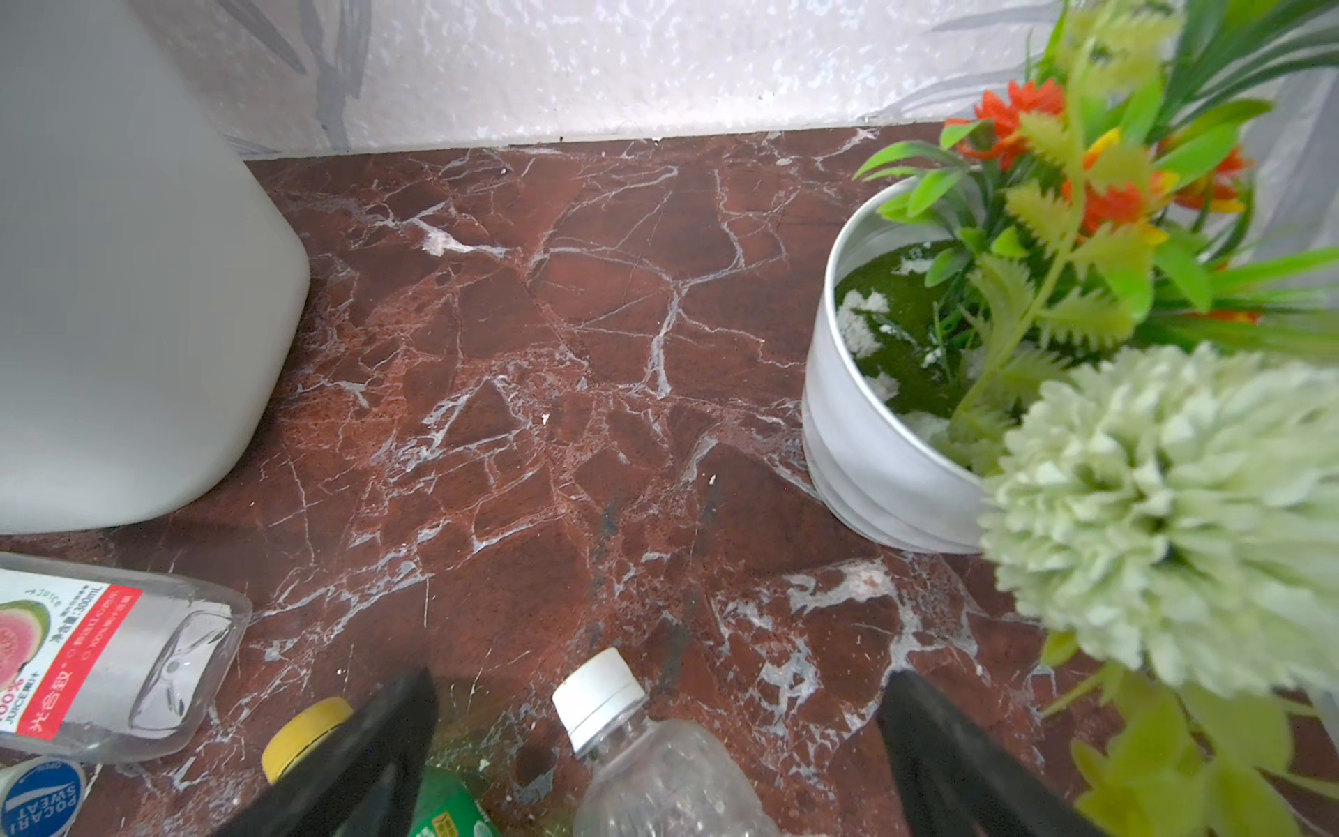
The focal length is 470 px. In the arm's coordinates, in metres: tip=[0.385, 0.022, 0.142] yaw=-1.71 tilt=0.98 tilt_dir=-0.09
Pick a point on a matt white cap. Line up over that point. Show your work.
Matt white cap: at (602, 690)
Spot straight below the gripper: (666, 698)
Error right in the picture ~ -0.023 m
Error up in the picture ~ 0.003 m
Picture right, in the arm's axes = (cos(yaw), sin(yaw)) = (cos(-1.71), sin(-1.71)) = (-0.139, -0.990)
Picture up, in the arm's axes = (-sin(yaw), cos(yaw)) = (0.990, -0.139)
Move = error right * picture right + error up * picture up = -0.023 * (-0.139, -0.990) + 0.003 * (0.990, -0.139) = (0.006, 0.022) m
Target = tip + move = (0.385, 0.022) + (0.006, 0.022) = (0.391, 0.044) m
Distance to move = sqrt(0.006**2 + 0.022**2) = 0.023 m
Lined up already (within 0.02 m)? 0.023 >= 0.02, so no
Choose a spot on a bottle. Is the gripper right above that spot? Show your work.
Bottle: at (118, 643)
Spot straight below the gripper: (666, 698)
Error right in the picture ~ -0.219 m
Error up in the picture ~ 0.019 m
Picture right, in the arm's axes = (cos(yaw), sin(yaw)) = (cos(-1.71), sin(-1.71)) = (-0.139, -0.990)
Picture up, in the arm's axes = (-sin(yaw), cos(yaw)) = (0.990, -0.139)
Move = error right * picture right + error up * picture up = -0.219 * (-0.139, -0.990) + 0.019 * (0.990, -0.139) = (0.049, 0.214) m
Target = tip + move = (0.385, 0.022) + (0.049, 0.214) = (0.434, 0.236) m
Distance to move = sqrt(0.049**2 + 0.214**2) = 0.220 m
Lined up (within 0.02 m)? 0.220 >= 0.02, so no
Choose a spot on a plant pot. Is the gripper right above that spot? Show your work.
Plant pot: at (895, 489)
Spot straight below the gripper: (666, 698)
Error right in the picture ~ 0.079 m
Error up in the picture ~ 0.056 m
Picture right, in the arm's axes = (cos(yaw), sin(yaw)) = (cos(-1.71), sin(-1.71)) = (-0.139, -0.990)
Picture up, in the arm's axes = (-sin(yaw), cos(yaw)) = (0.990, -0.139)
Move = error right * picture right + error up * picture up = 0.079 * (-0.139, -0.990) + 0.056 * (0.990, -0.139) = (0.044, -0.086) m
Target = tip + move = (0.385, 0.022) + (0.044, -0.086) = (0.429, -0.064) m
Distance to move = sqrt(0.044**2 + (-0.086)**2) = 0.097 m
Lined up (within 0.02 m)? 0.097 >= 0.02, so no
